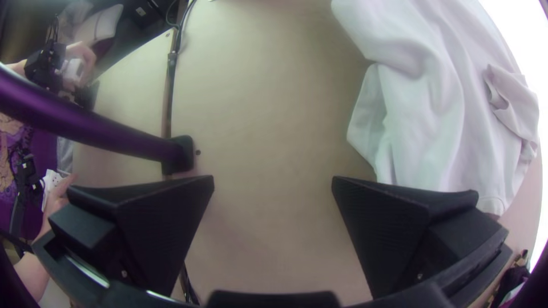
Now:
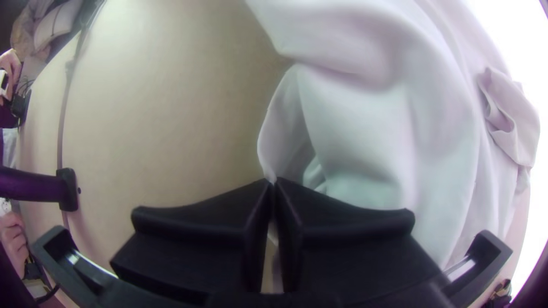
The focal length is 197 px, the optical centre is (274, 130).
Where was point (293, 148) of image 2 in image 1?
[374, 110]
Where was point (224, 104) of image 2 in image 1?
[332, 87]
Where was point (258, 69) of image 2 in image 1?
[349, 69]
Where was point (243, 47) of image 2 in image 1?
[337, 54]
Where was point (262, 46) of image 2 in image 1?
[348, 55]
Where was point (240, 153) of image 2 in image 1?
[345, 114]
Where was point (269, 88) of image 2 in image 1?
[356, 79]
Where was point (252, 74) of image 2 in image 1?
[345, 71]
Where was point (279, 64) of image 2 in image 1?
[359, 66]
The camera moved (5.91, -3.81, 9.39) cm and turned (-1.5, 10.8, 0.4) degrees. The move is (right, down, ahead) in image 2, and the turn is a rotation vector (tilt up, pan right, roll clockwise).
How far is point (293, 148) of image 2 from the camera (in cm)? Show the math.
Same point in image 1: (374, 110)
Lens distortion: too large to triangulate
Estimated depth ~ 11.5 cm
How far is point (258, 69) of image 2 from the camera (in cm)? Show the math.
Same point in image 1: (349, 69)
Lens distortion: too large to triangulate
Estimated depth ~ 13.7 cm
